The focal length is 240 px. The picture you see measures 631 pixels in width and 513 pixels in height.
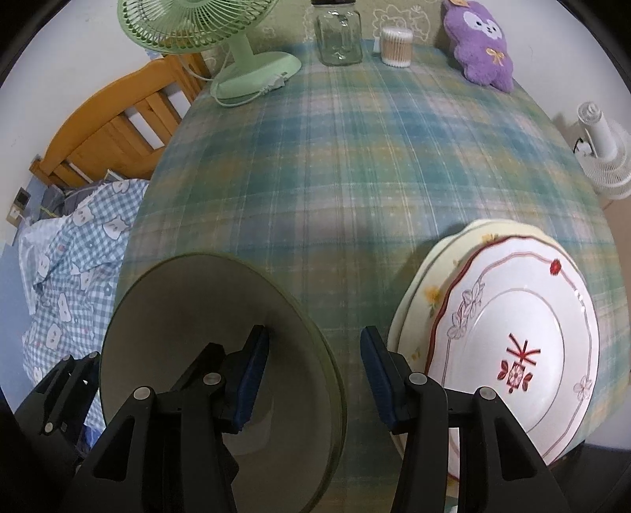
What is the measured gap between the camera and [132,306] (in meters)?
0.097

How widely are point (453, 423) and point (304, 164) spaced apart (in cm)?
23.8

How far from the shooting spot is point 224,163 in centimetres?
24.8

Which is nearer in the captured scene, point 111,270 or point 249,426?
point 249,426

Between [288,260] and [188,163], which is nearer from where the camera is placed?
[288,260]

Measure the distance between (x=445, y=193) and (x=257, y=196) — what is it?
7.07 inches

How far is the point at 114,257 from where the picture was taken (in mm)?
484

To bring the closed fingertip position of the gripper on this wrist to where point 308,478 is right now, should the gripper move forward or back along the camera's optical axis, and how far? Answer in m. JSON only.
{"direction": "back", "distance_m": 0.048}

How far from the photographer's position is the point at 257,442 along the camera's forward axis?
112mm

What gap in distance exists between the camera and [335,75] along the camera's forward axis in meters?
0.292

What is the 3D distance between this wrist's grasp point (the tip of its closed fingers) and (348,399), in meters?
0.065

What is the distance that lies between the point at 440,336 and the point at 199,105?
0.468 m

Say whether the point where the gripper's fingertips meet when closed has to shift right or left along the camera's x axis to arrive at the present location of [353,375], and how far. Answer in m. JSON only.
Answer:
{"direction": "right", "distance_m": 0.027}

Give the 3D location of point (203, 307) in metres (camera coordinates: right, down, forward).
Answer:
(-0.058, 0.019, 0.117)

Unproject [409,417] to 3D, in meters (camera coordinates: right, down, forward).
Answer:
(0.030, 0.046, 0.061)

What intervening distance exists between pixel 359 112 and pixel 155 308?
29.2 centimetres

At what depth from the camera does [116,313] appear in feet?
0.300

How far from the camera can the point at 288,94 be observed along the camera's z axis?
0.285 meters

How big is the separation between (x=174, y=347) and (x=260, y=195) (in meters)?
0.159

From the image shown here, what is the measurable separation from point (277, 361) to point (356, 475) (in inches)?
4.70

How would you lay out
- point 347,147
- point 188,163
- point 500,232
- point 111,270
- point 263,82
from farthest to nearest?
point 111,270 → point 263,82 → point 188,163 → point 347,147 → point 500,232

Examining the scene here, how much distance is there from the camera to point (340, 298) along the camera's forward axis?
7.07 inches

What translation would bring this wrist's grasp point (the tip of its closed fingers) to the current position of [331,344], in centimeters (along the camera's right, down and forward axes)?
(1.2, 1.7, 4.0)

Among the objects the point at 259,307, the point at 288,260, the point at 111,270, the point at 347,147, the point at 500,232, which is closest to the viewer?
the point at 259,307

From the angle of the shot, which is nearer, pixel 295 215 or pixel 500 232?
pixel 500 232

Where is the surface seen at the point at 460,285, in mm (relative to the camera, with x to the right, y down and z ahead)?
(83, 9, 119)

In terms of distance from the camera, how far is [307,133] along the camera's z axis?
0.806ft
